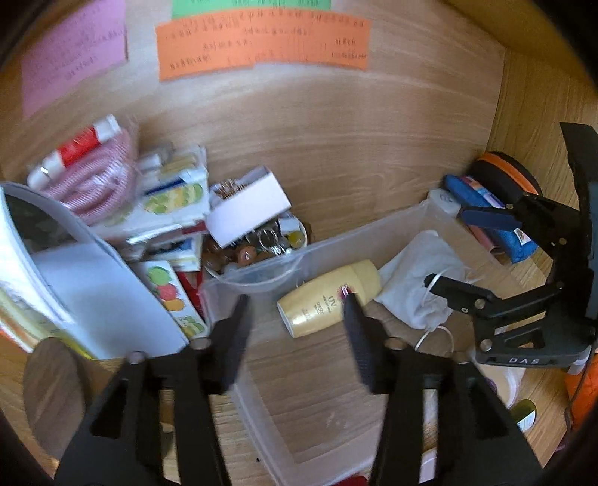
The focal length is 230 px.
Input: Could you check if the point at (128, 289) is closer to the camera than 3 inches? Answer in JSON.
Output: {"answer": false}
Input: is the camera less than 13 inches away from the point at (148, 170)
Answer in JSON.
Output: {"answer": true}
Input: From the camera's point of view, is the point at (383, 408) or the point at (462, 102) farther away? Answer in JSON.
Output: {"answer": "point at (462, 102)"}
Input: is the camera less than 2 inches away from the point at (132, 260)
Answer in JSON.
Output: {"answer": false}
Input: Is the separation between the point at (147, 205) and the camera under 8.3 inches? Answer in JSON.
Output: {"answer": true}
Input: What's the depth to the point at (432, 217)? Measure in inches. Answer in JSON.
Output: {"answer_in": 9}
